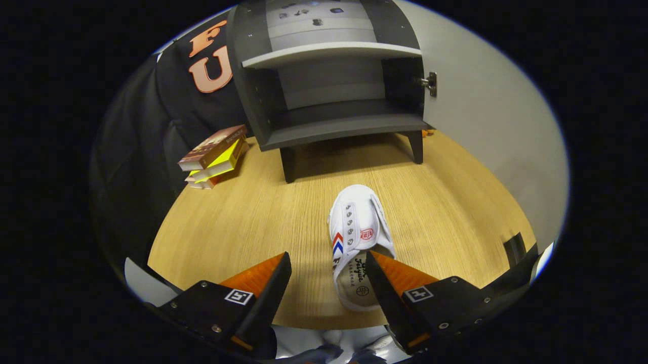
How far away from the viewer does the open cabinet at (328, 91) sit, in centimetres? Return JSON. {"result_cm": 48.5}
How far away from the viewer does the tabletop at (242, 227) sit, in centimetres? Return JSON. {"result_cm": 30.1}
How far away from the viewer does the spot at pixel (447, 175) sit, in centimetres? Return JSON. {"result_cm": 32.7}
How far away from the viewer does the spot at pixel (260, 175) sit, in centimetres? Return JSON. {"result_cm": 43.4}
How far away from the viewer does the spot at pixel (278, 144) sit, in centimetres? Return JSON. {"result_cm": 29.6}
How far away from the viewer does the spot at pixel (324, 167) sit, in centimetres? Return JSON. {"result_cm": 41.8}
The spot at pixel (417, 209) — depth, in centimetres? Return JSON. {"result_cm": 27.5}
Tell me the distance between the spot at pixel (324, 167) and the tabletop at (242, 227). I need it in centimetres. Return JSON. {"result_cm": 25.4}
